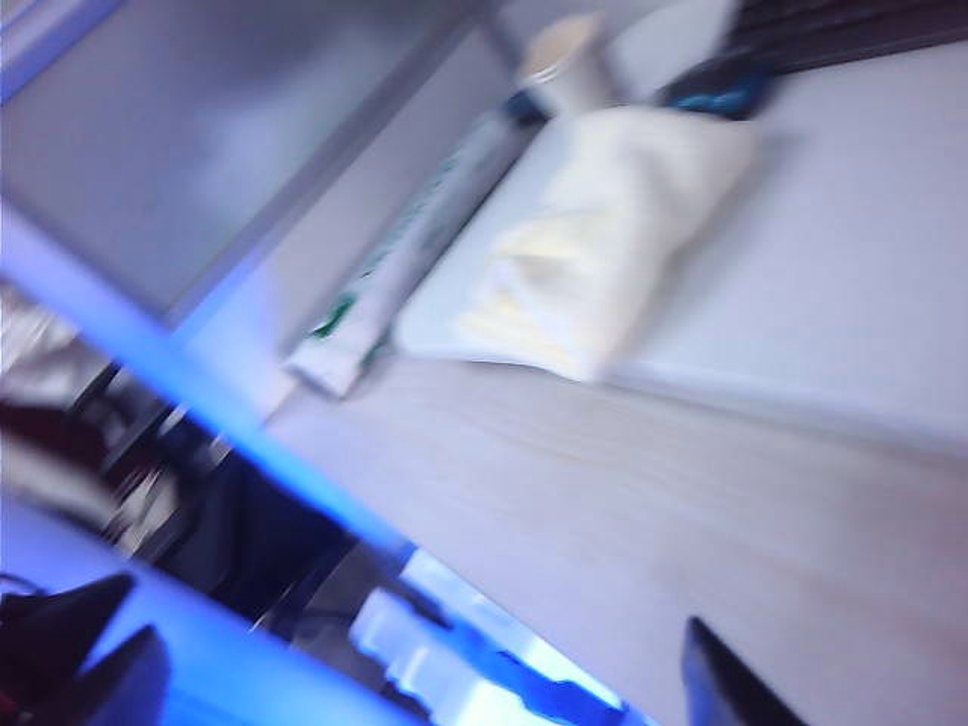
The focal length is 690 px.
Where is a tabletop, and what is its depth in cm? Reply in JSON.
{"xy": [726, 499], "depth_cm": 37.5}
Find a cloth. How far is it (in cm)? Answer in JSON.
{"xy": [607, 244], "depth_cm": 42.3}
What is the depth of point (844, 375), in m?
0.312
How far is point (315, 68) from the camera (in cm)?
79.6
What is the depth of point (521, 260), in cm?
45.3
